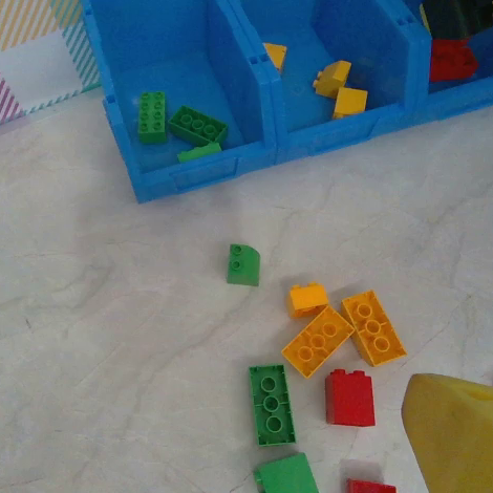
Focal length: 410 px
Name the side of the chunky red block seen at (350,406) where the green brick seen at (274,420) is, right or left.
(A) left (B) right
A
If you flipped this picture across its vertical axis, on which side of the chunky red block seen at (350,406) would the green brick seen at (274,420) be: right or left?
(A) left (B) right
B
